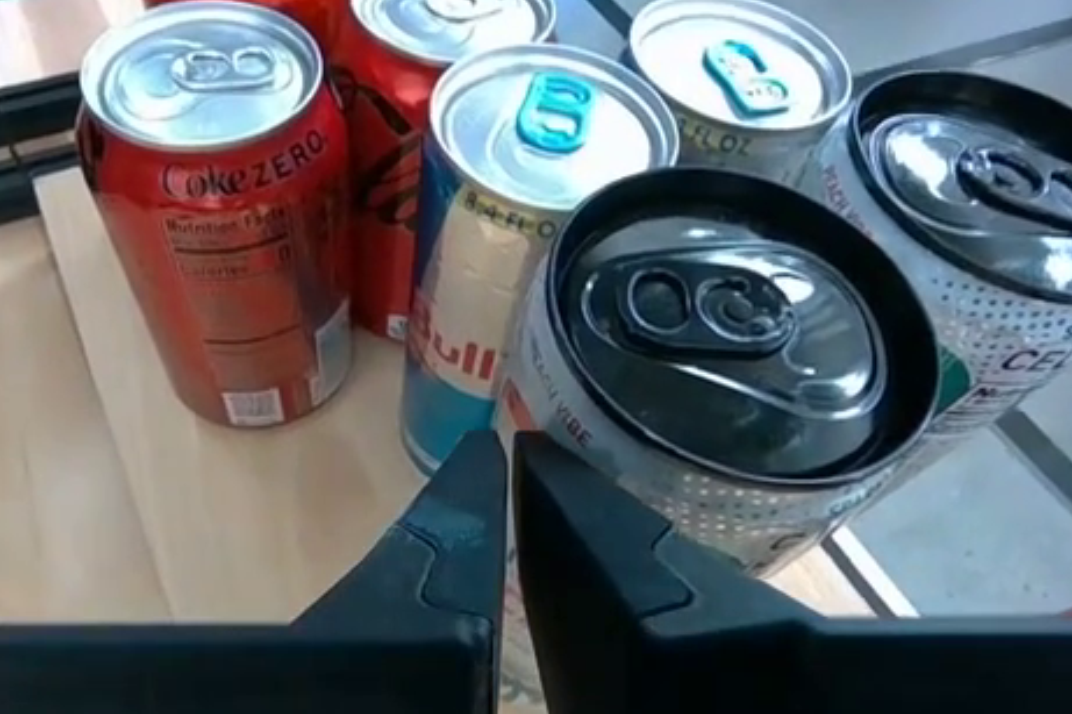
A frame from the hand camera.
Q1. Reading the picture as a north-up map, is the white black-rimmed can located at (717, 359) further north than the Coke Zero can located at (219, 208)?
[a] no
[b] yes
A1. [a] no

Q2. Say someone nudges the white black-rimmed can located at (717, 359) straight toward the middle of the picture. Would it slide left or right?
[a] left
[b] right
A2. [a] left

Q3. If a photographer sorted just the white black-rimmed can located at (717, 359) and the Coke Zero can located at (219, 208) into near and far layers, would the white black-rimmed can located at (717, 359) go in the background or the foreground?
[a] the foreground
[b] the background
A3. [a] the foreground

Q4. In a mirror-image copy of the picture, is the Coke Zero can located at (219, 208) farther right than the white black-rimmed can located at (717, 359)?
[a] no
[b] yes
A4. [b] yes

